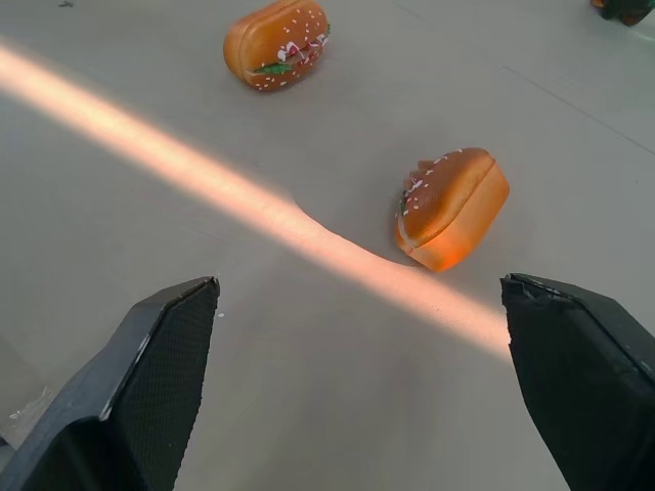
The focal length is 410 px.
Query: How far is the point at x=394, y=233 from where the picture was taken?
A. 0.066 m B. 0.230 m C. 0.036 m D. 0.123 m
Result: B
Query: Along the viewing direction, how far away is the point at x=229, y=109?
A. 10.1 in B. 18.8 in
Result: A
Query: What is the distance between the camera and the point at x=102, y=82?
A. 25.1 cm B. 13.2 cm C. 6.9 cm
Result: A
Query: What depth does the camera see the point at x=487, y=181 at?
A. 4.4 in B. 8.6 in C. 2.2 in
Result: B
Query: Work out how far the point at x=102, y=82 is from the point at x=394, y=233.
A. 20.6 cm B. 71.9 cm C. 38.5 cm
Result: A
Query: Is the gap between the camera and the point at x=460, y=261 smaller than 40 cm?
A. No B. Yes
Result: B
